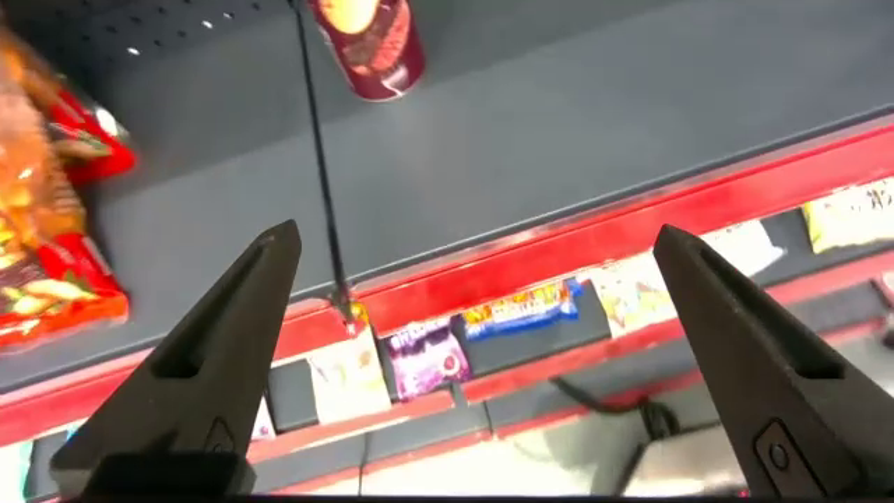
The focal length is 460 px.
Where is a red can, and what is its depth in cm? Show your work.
Position in the image: (368, 28)
Endpoints: (336, 54), (414, 28)
Size in the image = √((414 - 336)² + (54 - 28)²) = 82 px
Physical size ≈ 5.8 cm
Distance from the camera = focal length · physical size / size in the image = 460 · 5.8 / 82 = 32.5 cm
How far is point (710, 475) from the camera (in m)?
0.851
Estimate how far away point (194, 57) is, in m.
0.429
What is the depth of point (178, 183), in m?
0.368
